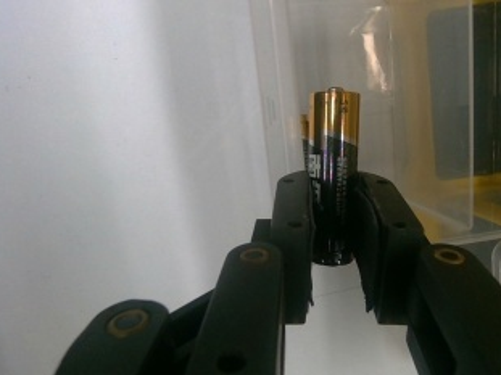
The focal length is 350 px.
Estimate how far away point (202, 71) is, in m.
0.207
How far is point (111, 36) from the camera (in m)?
0.195
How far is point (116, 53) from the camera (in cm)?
19.7
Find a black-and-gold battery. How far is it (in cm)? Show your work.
Location: (335, 161)
Opposite edges: (326, 264), (336, 88)
Size in the image = √((336 - 326)² + (264 - 88)²) = 176 px
True size ≈ 4.5 cm
Distance from the camera = focal length · true size / size in the image = 350 · 4.5 / 176 = 8.9 cm
